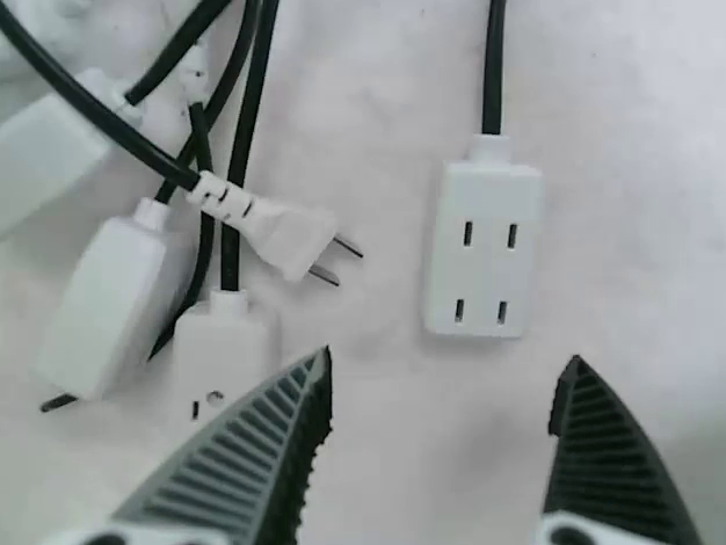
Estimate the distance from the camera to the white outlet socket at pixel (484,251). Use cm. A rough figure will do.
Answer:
15
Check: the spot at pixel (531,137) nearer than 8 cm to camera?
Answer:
no
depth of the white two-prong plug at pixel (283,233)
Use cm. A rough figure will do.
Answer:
15
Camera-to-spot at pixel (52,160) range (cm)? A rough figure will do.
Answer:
13
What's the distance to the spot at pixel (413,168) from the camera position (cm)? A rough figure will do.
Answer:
16
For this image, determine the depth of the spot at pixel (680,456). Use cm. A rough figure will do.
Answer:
18
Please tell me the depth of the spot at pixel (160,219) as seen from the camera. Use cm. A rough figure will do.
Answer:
15
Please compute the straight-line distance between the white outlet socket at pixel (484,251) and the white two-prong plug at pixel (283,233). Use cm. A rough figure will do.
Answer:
6
